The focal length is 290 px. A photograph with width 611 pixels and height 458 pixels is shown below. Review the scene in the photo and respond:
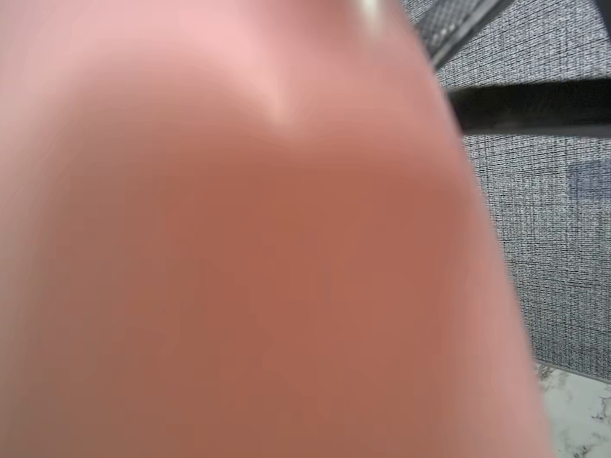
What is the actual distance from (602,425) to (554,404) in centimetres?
6.1

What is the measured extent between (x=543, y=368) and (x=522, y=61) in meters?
0.55

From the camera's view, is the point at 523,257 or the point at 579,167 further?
the point at 523,257

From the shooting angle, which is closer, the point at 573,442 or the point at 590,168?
the point at 573,442

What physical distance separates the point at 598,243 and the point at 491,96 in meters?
0.62

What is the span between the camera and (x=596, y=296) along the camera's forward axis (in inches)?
18.45

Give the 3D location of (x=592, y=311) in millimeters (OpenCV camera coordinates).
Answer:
(543, 147, 478)

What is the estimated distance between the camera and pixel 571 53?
17.15 inches

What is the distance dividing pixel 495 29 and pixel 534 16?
63 mm

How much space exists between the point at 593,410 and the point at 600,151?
40.0 centimetres

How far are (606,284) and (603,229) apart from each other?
0.314 ft

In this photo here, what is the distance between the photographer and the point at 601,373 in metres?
0.48

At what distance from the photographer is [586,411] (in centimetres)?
40.5

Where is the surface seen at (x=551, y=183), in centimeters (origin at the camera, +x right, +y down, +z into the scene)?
(46.5, -8.0, 49.1)

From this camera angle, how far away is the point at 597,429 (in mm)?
378

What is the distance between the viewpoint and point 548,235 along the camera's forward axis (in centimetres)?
50.9

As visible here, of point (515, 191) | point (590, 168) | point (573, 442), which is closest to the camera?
point (573, 442)

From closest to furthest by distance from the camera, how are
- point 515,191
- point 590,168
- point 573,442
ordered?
point 573,442 < point 590,168 < point 515,191

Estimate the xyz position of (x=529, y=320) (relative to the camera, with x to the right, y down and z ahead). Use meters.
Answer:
(0.483, 0.185, 0.564)

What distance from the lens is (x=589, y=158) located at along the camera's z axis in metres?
0.44

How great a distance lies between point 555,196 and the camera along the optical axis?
1.604 ft

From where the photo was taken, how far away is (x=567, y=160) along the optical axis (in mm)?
466
